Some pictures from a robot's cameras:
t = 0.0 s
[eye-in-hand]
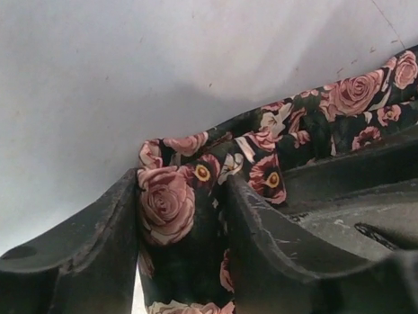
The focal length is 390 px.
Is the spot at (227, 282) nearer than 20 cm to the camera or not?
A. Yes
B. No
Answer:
A
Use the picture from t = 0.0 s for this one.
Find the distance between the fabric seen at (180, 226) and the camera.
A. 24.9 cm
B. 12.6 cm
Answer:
B
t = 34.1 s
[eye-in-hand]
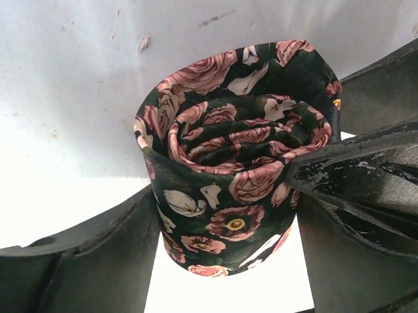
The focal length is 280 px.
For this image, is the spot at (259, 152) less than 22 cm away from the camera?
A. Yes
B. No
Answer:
A
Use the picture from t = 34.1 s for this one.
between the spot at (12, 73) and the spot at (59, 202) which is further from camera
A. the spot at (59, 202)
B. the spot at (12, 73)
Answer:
A
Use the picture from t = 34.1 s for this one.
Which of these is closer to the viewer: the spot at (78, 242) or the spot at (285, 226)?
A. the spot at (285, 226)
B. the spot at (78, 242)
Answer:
B
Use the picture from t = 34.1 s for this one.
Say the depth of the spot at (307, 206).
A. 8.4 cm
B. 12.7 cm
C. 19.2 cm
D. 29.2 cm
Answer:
B
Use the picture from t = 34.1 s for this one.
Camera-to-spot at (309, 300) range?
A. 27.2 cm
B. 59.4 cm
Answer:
A
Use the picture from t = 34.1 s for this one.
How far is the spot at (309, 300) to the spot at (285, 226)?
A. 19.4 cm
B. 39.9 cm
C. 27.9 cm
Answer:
A
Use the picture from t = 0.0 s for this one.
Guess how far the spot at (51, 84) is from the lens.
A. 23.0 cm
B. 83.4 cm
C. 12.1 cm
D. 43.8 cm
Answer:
C
